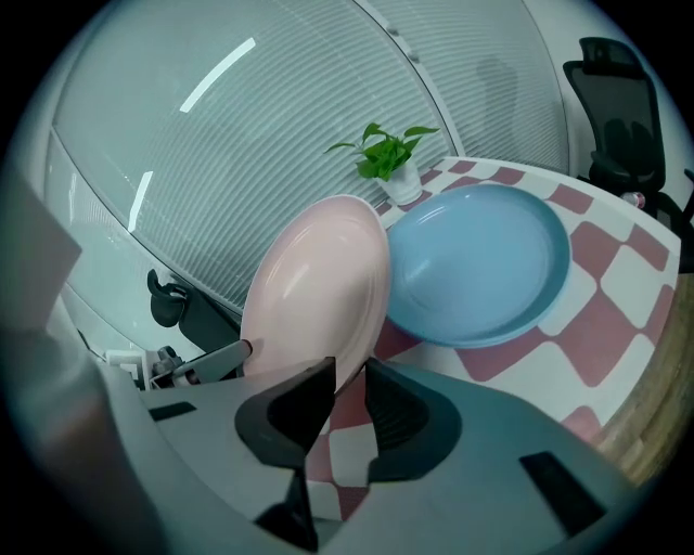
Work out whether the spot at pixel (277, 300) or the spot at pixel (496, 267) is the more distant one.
spot at pixel (277, 300)
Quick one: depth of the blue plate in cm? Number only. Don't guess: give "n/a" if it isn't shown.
18.2
